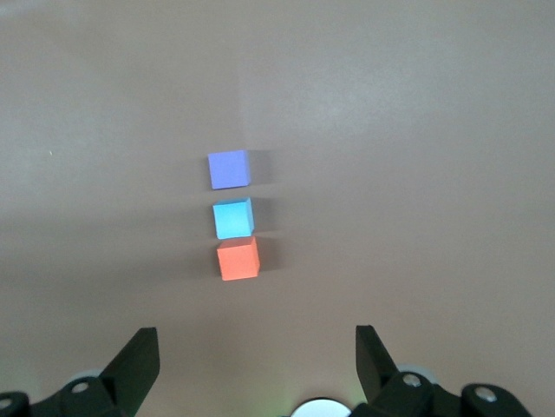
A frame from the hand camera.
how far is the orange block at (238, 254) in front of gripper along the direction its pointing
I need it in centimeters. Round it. ~43 centimeters
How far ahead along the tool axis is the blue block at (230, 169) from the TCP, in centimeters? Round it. ~41 centimeters
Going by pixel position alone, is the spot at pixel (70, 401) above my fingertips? no
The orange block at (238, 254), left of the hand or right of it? left
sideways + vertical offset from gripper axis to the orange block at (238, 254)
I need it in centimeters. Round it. left by 6 centimeters; down by 7 centimeters
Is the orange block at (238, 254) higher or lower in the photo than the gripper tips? higher
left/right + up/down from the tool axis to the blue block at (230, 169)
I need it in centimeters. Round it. left by 7 centimeters; up by 8 centimeters
